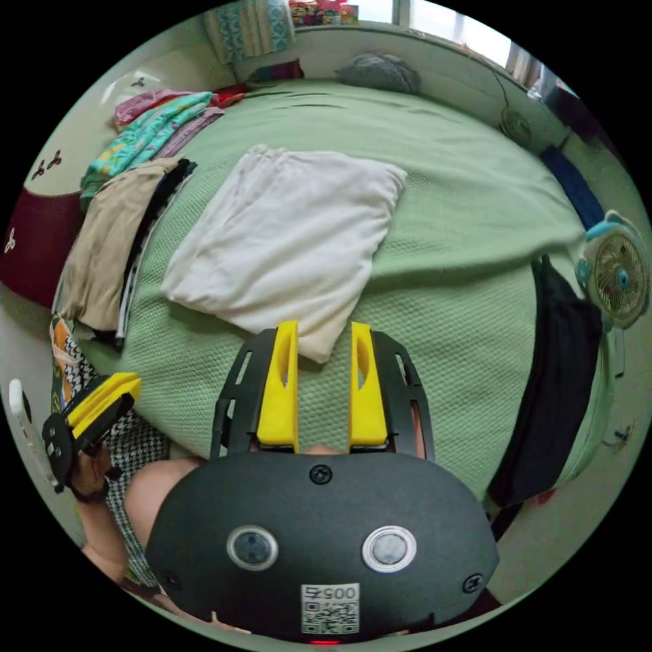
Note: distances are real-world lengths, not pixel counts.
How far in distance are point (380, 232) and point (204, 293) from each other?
216 mm

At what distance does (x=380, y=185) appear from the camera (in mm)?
202

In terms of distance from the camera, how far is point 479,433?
15.9 cm

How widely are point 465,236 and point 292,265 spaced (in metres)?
0.24

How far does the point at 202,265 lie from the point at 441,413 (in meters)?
0.33

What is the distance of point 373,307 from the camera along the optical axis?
191 mm

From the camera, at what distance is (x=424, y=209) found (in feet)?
0.71

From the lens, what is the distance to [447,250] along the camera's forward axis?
190 mm

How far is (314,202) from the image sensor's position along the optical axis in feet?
0.67

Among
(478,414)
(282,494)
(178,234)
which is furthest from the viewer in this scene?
(178,234)

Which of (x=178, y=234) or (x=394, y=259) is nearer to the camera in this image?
(x=394, y=259)

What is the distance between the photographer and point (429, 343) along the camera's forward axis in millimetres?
184

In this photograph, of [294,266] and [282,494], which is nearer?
[282,494]

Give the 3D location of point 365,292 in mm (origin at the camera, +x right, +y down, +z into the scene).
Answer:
(39, -39, 193)

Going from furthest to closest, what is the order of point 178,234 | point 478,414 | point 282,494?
point 178,234 → point 478,414 → point 282,494

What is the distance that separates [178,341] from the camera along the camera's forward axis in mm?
200

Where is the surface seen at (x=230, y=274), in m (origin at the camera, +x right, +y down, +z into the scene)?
(-0.109, -0.062, 0.192)

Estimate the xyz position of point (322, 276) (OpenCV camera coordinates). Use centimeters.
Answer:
(-0.5, -5.4, 18.6)

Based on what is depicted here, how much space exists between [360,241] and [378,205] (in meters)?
0.06

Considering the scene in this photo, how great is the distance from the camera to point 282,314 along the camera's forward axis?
0.19 meters

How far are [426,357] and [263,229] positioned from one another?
236 millimetres

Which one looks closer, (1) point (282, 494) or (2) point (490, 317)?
(1) point (282, 494)

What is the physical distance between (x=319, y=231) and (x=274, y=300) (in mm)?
91
